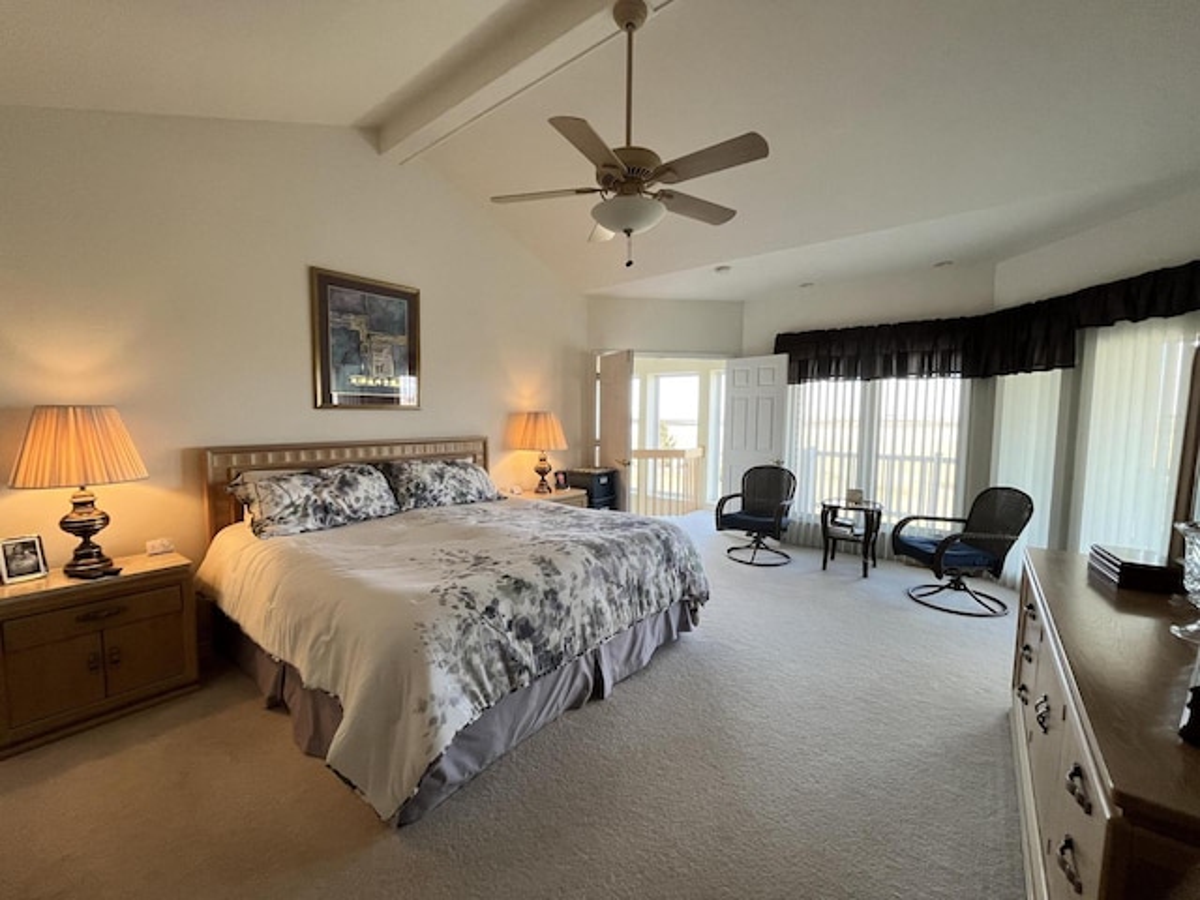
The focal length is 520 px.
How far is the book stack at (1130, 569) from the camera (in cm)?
171.3
